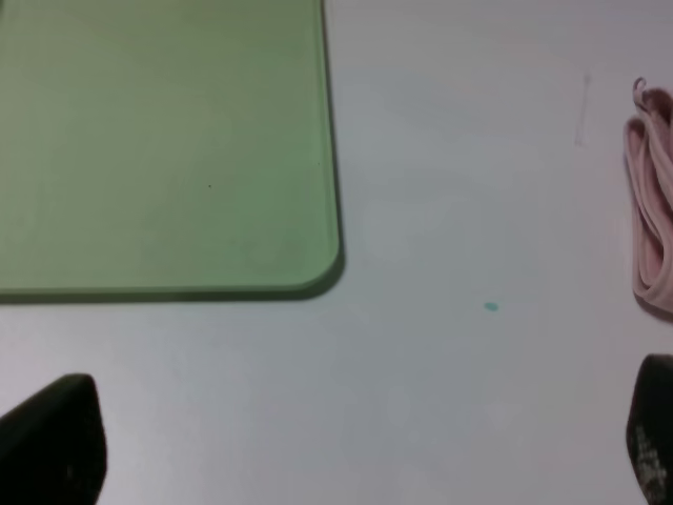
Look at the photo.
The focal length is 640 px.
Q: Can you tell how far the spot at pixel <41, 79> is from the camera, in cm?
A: Approx. 49.2cm
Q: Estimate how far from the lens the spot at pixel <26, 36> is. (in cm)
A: Approx. 51.6cm
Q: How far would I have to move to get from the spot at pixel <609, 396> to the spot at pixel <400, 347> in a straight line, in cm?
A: Approx. 13.0cm
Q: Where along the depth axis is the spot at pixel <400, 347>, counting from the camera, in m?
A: Approx. 0.398m
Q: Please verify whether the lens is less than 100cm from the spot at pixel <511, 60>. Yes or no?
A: Yes
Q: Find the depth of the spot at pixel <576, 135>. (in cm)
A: Approx. 50.7cm
